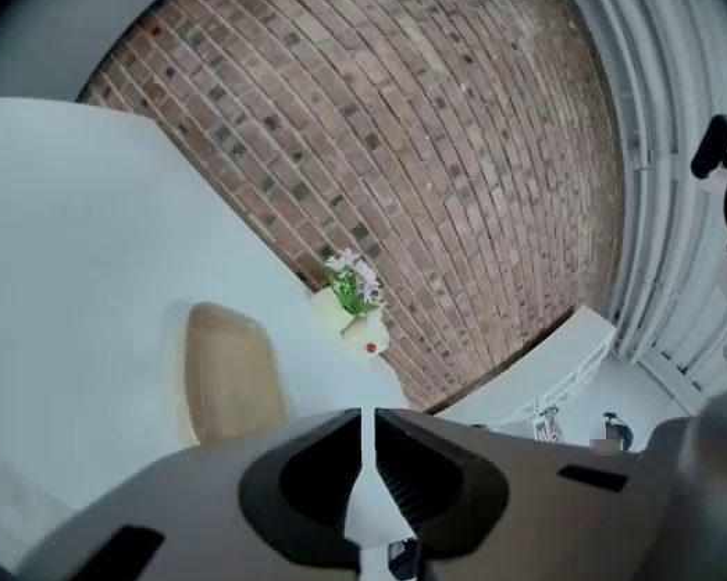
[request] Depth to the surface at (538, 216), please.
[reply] It's 646 mm away.
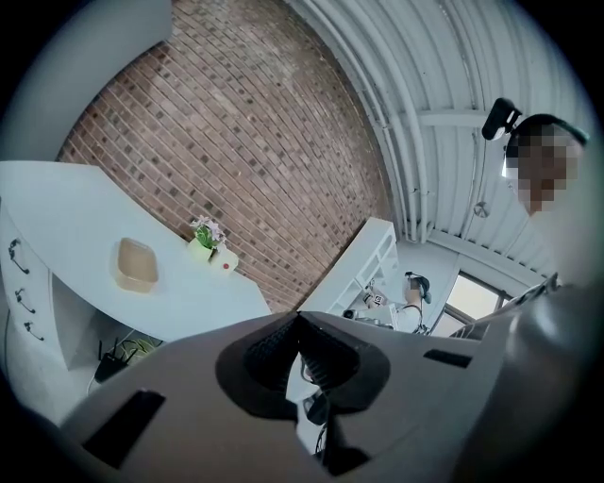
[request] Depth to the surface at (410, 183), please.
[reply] It's 1255 mm away.
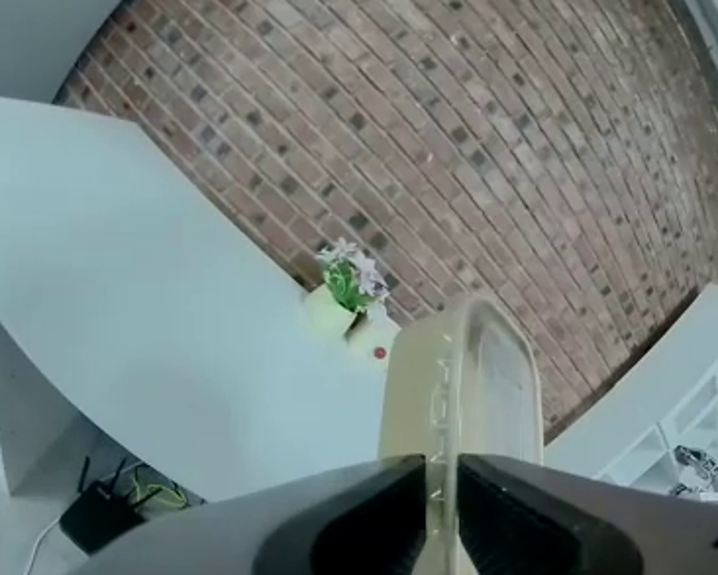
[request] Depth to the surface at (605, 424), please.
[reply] It's 730 mm away.
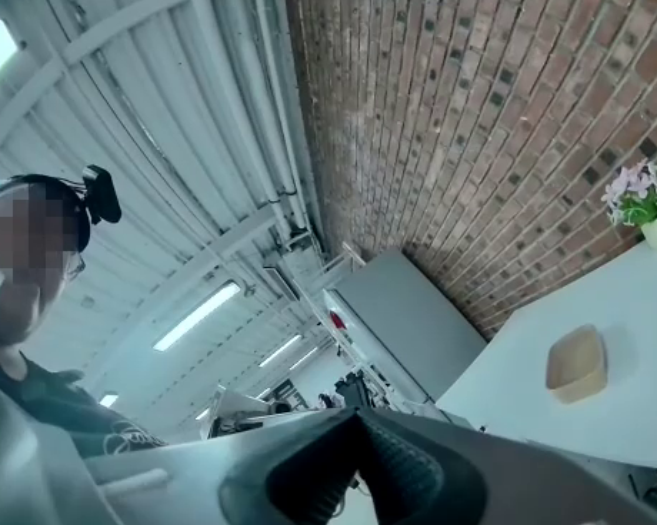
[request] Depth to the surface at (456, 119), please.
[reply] It's 608 mm away.
